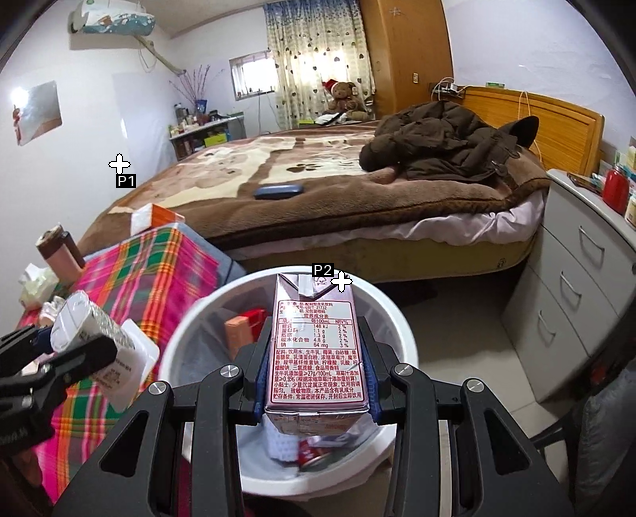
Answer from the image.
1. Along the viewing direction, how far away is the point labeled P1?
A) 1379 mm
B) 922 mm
A) 1379 mm
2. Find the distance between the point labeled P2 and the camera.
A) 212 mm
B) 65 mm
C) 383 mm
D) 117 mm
D) 117 mm
